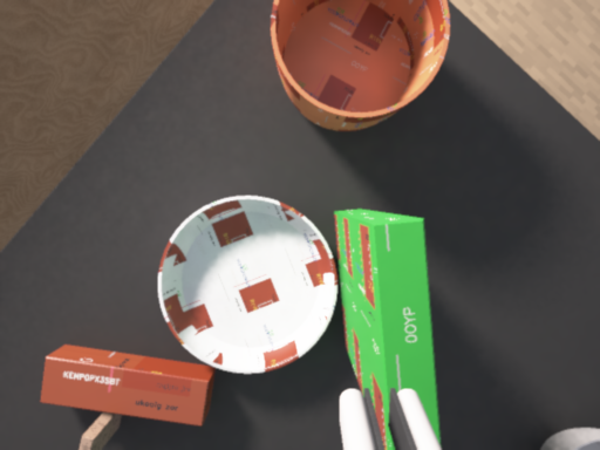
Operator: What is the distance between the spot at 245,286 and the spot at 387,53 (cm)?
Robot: ~22.4 cm
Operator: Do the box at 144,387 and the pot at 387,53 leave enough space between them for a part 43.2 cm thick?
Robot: no
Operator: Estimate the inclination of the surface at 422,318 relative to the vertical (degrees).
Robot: ~90 deg
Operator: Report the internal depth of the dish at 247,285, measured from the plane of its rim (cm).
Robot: ~2.2 cm
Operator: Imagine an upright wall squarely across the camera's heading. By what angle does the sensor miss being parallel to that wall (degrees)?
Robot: ~87 deg
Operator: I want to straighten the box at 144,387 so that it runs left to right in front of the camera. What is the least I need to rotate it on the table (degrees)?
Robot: ~9 deg
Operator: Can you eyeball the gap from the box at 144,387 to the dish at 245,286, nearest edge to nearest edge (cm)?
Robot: ~1.1 cm
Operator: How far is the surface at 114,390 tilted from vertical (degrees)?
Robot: ~90 deg
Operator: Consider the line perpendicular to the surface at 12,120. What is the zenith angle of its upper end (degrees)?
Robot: ~90 deg
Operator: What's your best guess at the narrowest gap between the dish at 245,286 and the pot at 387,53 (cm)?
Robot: ~6.9 cm
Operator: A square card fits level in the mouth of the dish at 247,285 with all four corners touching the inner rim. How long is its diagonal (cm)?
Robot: ~13.7 cm
